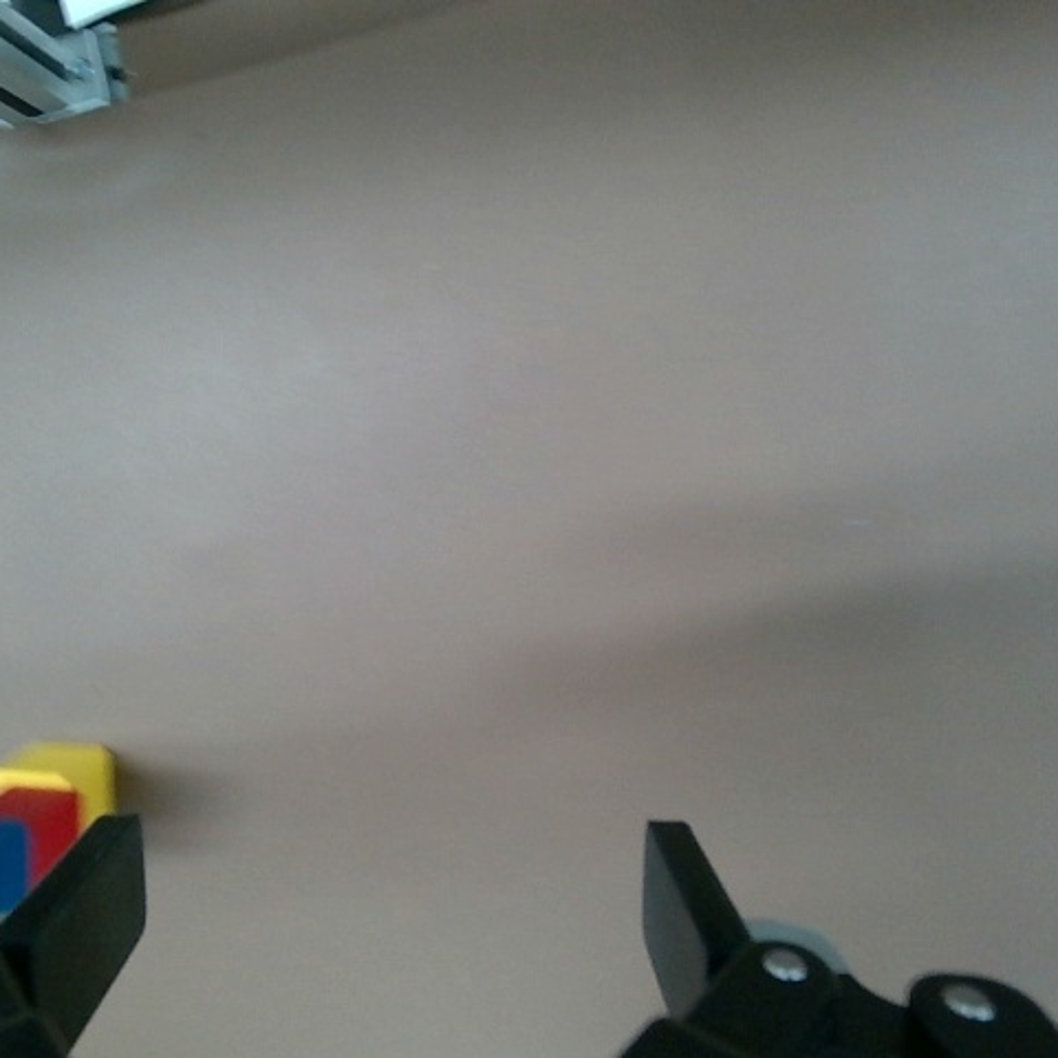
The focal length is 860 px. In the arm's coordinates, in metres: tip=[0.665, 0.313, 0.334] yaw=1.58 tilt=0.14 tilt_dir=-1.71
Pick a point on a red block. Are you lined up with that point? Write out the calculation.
Red block: at (36, 821)
Where the gripper would land: (515, 579)
Error right in the picture ≈ -0.258 m
Error up in the picture ≈ -0.122 m
Picture right, in the arm's axes = (cos(yaw), sin(yaw)) = (cos(1.58), sin(1.58)) = (-0.009, 1.000)
Picture up, in the arm's axes = (-sin(yaw), cos(yaw)) = (-1.000, -0.009)
Move = error right * picture right + error up * picture up = -0.258 * (-0.009, 1.000) + (-0.122) * (-1.000, -0.009) = (0.124, -0.257) m
New position = tip + move = (0.665, 0.313) + (0.124, -0.257) = (0.789, 0.056) m
Distance to move = sqrt(0.124^2 + (-0.257)^2) = 0.285 m
Lined up (within 0.02 m)? 0.285 >= 0.02, so no
